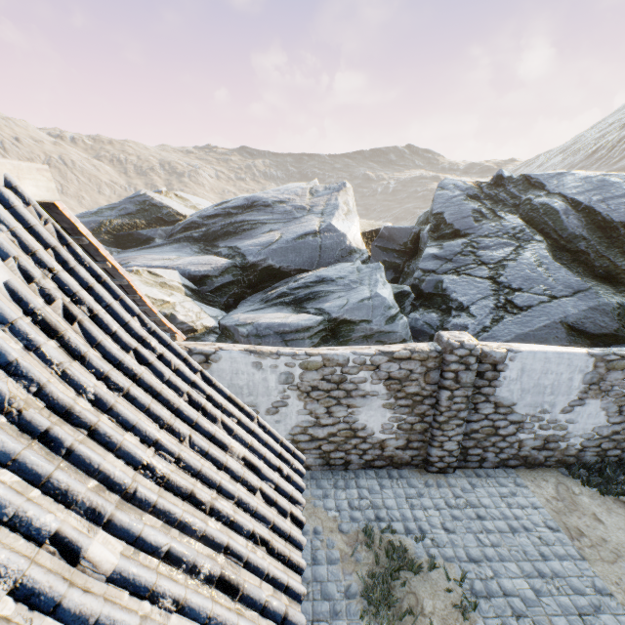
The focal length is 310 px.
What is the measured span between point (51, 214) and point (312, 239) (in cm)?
1208

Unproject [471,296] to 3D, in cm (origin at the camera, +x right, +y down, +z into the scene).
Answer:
(526, -53, 1035)

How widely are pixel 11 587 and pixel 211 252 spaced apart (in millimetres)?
17142

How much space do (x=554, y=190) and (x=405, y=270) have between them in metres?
6.95

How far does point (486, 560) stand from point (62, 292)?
23.9 ft

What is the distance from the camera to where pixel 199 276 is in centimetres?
1340

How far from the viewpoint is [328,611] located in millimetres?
4680

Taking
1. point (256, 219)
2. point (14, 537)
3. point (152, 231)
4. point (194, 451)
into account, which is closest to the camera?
point (14, 537)

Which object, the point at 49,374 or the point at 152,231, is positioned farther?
the point at 152,231

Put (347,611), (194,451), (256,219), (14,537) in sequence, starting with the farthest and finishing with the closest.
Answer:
(256,219) → (347,611) → (194,451) → (14,537)

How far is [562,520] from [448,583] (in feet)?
9.56

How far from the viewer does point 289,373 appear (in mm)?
6375

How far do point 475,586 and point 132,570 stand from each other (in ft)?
18.9

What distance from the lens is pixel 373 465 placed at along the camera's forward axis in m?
7.21

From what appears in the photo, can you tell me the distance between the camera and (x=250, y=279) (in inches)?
583

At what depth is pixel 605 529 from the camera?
594cm

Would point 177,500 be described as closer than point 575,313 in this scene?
Yes

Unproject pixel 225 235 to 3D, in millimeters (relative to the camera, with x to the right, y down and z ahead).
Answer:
(-5157, -4523, 18438)

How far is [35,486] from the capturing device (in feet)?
5.28

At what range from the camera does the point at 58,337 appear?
2168 millimetres

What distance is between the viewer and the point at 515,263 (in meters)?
10.7

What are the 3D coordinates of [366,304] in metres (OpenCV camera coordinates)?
(1.80, -0.28, 10.40)

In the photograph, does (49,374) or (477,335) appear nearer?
(49,374)
